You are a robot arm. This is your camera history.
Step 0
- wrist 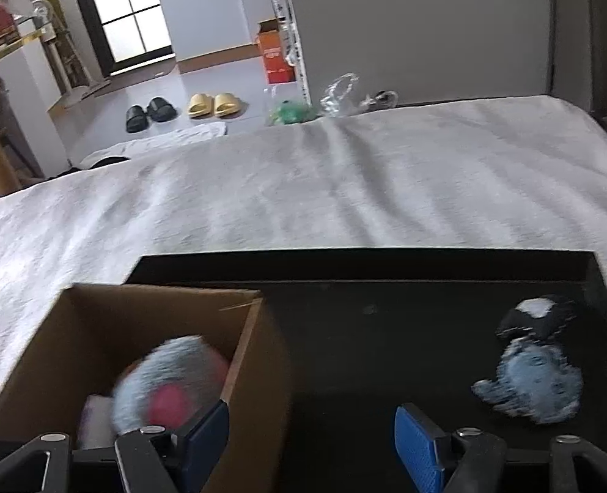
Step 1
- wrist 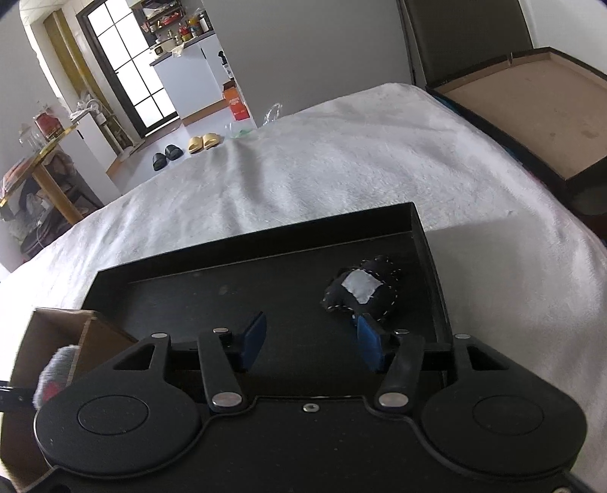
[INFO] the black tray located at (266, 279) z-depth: 25 cm.
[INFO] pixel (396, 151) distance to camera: 32 cm.
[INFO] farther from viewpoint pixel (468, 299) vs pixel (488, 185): Pixel (488, 185).
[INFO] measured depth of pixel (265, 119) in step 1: 127 cm.
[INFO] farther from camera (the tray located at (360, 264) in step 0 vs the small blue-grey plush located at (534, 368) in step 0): The tray.
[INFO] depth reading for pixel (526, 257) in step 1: 18 cm.
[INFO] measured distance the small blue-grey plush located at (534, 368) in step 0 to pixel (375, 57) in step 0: 136 cm.
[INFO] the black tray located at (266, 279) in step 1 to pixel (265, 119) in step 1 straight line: 124 cm.
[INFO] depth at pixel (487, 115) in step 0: 57 cm.
